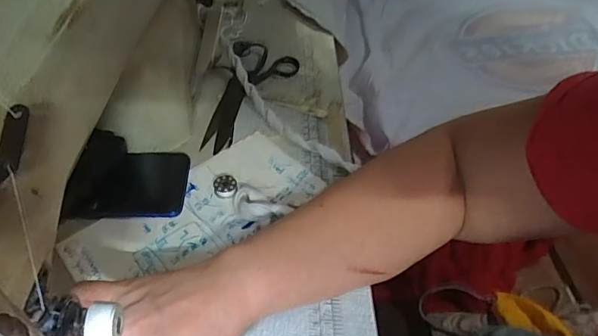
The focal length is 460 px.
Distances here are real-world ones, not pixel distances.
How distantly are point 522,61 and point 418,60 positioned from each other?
0.455 ft

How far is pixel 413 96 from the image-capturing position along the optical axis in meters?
0.592

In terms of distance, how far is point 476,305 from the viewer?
64.2 cm

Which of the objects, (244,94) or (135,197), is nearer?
(135,197)

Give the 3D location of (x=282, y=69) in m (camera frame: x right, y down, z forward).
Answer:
(-0.021, -0.112, 0.537)

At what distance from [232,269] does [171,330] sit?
55 mm

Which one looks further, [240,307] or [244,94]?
[244,94]

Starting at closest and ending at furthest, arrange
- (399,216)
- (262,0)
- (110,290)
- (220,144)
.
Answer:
(110,290), (399,216), (220,144), (262,0)

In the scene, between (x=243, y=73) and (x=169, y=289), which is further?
(x=243, y=73)

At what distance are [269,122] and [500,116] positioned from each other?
0.666 feet

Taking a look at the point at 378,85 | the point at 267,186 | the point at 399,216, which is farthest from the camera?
the point at 378,85

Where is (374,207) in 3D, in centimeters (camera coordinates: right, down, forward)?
(5.1, 2.8, 33.5)

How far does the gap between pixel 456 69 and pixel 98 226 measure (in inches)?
18.91

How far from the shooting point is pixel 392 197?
1.120ft

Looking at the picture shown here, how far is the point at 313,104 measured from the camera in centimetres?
50.1

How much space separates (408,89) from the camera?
0.594 metres

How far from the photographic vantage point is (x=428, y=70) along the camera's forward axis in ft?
2.039

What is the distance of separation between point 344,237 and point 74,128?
0.638 feet

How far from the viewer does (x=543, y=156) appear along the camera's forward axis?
296mm

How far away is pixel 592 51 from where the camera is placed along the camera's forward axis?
0.709 m

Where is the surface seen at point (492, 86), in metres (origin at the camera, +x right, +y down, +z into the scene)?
(0.241, -0.103, 0.643)

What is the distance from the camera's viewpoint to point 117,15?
25.2 cm

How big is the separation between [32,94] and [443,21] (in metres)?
0.603
